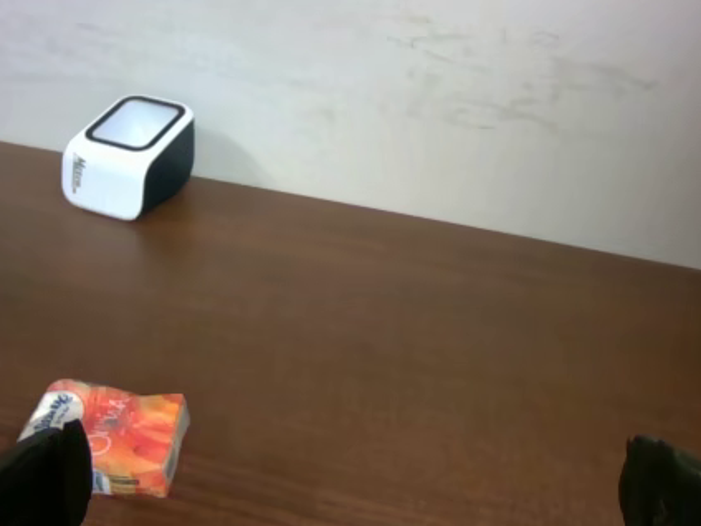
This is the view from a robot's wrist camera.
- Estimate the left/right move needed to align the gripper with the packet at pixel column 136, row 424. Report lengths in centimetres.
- Left by 10.7 centimetres.
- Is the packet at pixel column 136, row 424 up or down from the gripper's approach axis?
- Down.
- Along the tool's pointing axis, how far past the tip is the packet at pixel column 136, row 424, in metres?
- 0.144 metres.
